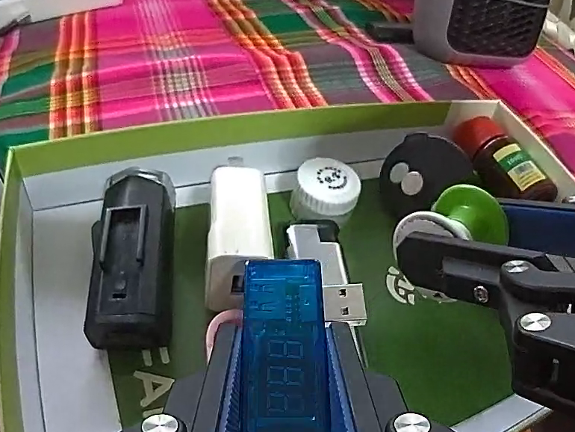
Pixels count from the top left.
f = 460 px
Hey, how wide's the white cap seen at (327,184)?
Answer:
2.7cm
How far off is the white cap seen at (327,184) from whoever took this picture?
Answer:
18.3cm
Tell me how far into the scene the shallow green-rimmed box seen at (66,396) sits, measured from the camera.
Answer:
12.8cm
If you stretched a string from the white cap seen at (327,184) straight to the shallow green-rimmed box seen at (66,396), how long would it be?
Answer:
12.5cm
